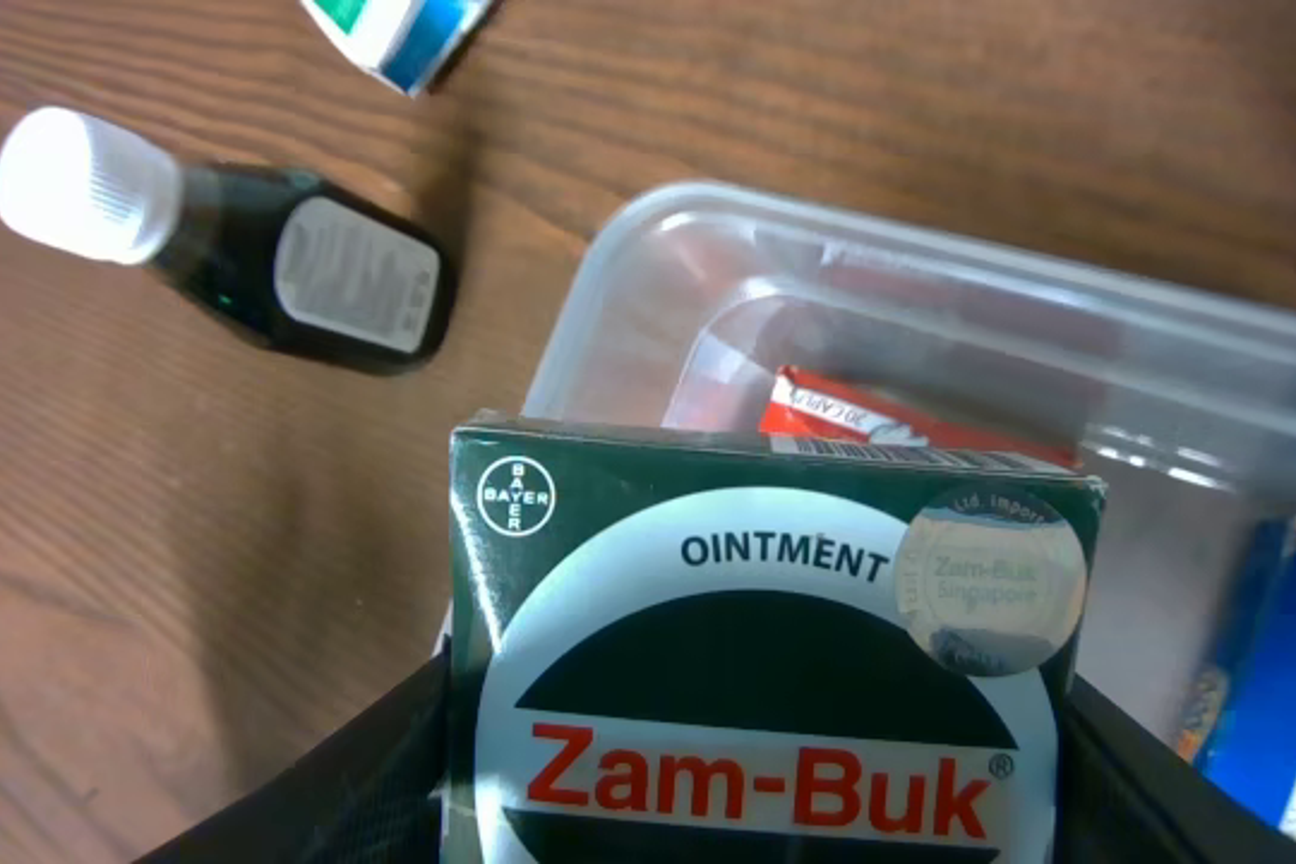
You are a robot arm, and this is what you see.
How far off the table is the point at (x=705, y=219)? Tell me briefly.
It's 0.102 m up.
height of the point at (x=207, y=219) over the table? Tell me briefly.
It's 0.085 m up.
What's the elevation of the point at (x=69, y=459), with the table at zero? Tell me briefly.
Its height is 0.000 m.
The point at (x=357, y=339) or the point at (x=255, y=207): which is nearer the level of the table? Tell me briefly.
It's the point at (x=357, y=339).
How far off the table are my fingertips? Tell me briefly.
The drop is 0.114 m.
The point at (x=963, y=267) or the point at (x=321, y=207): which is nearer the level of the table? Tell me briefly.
The point at (x=321, y=207) is lower.
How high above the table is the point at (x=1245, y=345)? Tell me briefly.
Its height is 0.098 m.
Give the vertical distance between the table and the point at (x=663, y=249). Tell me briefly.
Its height is 0.100 m.
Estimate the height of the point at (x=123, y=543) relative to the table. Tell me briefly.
Its height is 0.000 m.
